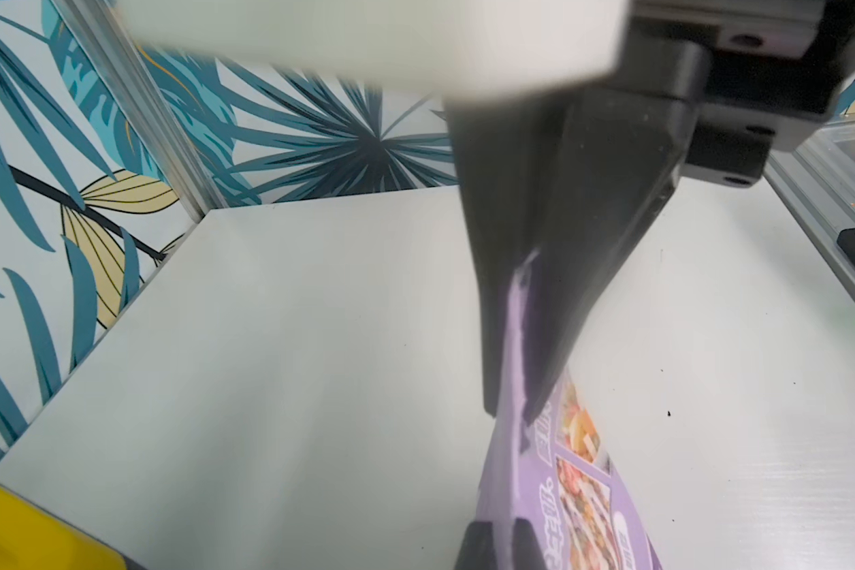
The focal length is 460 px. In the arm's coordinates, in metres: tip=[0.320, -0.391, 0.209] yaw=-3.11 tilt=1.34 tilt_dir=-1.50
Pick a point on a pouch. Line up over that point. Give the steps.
Pouch: pixel (580, 509)
Going straight down, the gripper lands at: (497, 536)
Gap right in the image ≈ 0.019 m
Gap up in the image ≈ 0.023 m
Image right, in the arm's axes = (cos(yaw), sin(yaw)) = (cos(-3.11), sin(-3.11)) = (-1.000, -0.032)
Image up, in the arm's axes = (-sin(yaw), cos(yaw)) = (0.032, -1.000)
Move = gap right · image right + gap up · image up = 0.019 · (-1.000, -0.032) + 0.023 · (0.032, -1.000) = (-0.018, -0.024) m
Goal = tip + move = (0.320, -0.391) + (-0.018, -0.024) = (0.302, -0.415) m
Length of the move = √((-0.018)² + (-0.024)²) = 0.030 m
Already lined up (within 0.02 m)? 0.030 ≥ 0.02, so no
